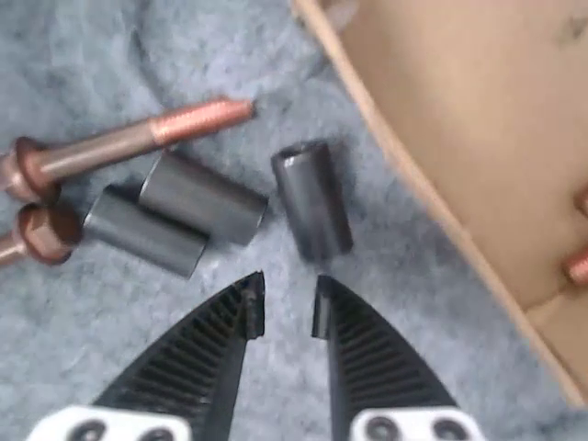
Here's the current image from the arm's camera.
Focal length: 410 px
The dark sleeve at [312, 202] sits 4.8 inches from the camera.
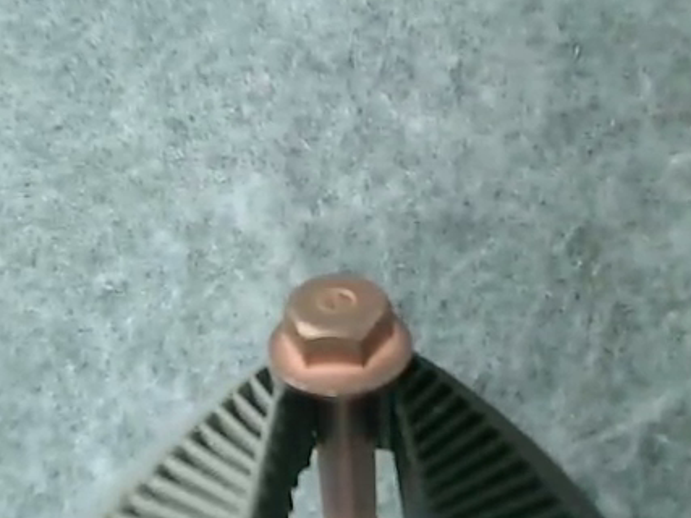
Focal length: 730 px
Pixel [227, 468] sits 3.8 inches from the camera.
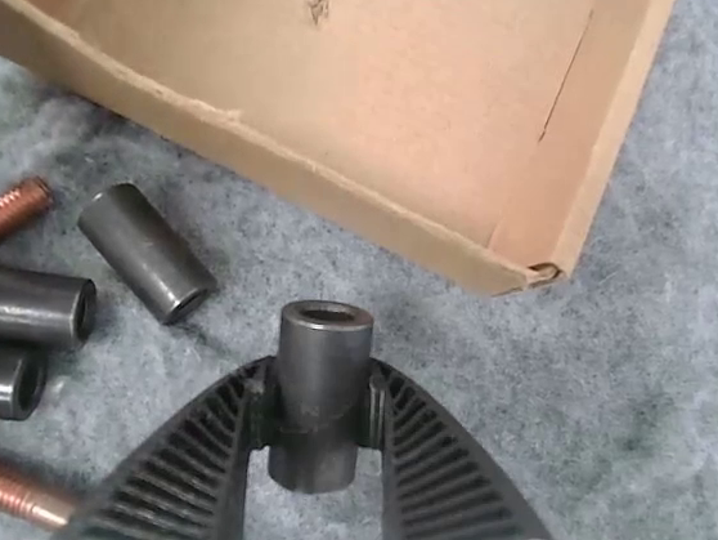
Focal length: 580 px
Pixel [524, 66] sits 7.4 inches from the camera.
